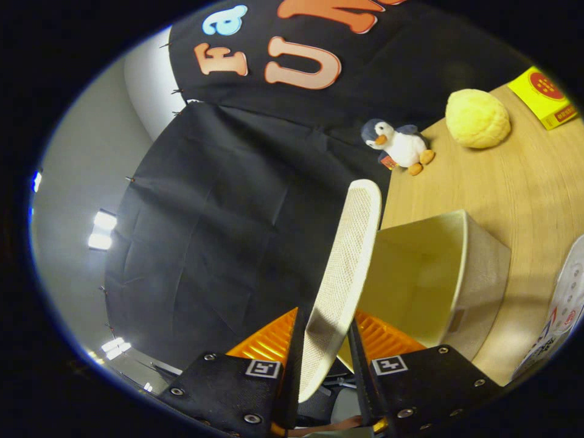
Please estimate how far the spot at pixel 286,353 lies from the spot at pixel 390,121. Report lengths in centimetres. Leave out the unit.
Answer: 91.1
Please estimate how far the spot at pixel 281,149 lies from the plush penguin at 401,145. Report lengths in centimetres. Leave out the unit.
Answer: 58.9
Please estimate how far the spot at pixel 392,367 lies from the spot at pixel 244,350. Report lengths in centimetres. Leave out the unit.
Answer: 7.2
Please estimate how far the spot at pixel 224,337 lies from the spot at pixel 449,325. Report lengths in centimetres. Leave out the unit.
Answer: 77.8
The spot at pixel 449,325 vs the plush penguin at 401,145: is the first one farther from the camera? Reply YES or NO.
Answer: NO
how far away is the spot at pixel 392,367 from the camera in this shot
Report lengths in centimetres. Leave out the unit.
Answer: 5.1
